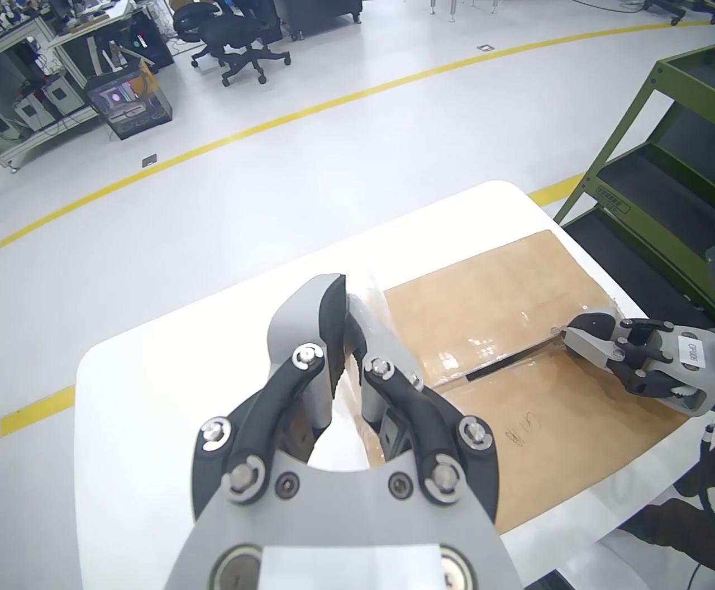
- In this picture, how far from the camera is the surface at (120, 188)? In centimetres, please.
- 170.7 cm
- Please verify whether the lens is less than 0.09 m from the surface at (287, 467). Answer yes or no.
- yes
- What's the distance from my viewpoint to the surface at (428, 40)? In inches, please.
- 88.9 in
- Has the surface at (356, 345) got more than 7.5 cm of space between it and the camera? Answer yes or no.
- yes
